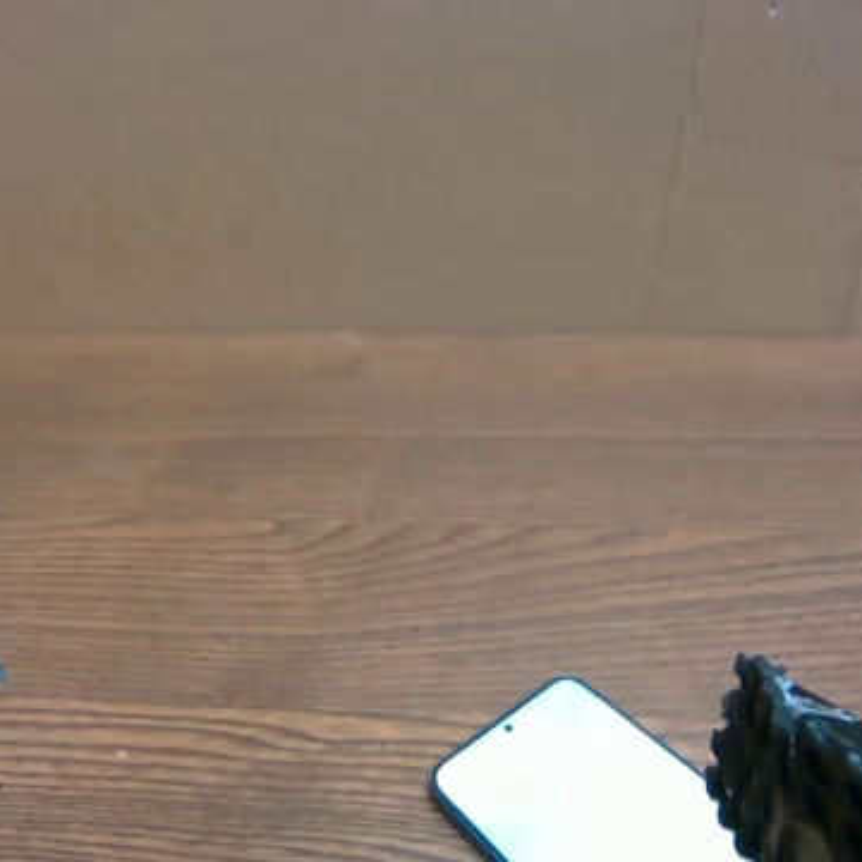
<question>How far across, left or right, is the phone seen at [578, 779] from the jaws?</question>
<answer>To line the gripper up with the phone seen at [578, 779], it needs to move 7.4 centimeters to the right.</answer>
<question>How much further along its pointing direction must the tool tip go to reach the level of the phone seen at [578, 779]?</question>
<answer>For the fingertips to be even with the phone seen at [578, 779], the arm must advance 11.4 centimeters.</answer>
